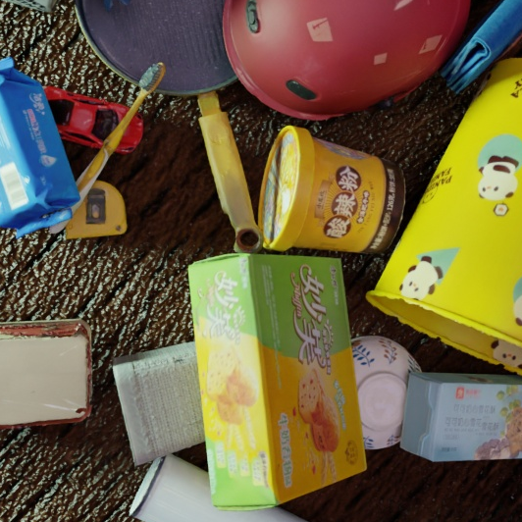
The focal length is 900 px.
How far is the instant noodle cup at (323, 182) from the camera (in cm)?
86.3
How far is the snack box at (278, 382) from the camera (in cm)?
81.0
